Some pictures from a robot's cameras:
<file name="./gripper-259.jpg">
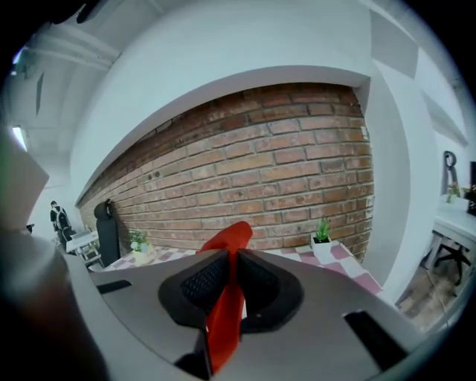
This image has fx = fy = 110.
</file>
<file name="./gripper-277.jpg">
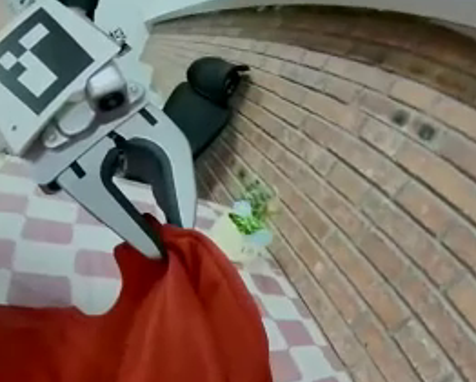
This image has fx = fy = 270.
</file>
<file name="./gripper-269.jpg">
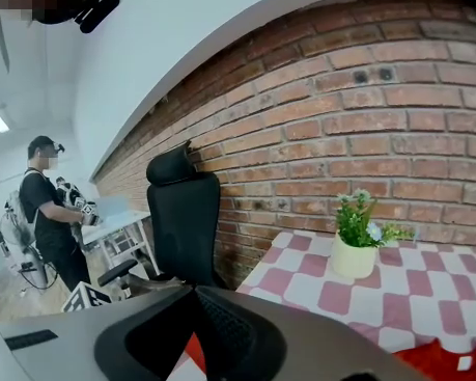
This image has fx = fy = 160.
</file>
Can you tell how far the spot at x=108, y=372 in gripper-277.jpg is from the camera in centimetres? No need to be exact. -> 23
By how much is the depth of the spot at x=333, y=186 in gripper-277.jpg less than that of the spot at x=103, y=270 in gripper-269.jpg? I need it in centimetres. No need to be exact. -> 85
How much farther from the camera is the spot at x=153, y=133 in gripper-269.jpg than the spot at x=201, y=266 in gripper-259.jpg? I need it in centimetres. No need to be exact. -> 81
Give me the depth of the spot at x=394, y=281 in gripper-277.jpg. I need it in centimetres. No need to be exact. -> 44
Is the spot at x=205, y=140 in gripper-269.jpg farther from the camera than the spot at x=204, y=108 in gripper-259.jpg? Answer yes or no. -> yes
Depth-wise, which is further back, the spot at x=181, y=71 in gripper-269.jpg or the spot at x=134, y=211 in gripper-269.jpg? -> spot at x=134, y=211 in gripper-269.jpg
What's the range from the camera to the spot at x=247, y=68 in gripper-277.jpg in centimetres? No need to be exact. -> 105
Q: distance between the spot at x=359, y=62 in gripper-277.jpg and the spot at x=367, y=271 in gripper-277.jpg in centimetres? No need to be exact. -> 52
